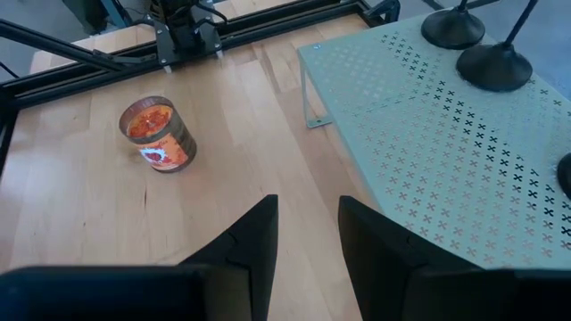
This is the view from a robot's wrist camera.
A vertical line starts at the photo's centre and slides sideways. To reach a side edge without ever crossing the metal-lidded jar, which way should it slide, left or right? Right.
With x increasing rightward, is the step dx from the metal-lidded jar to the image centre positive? Yes.
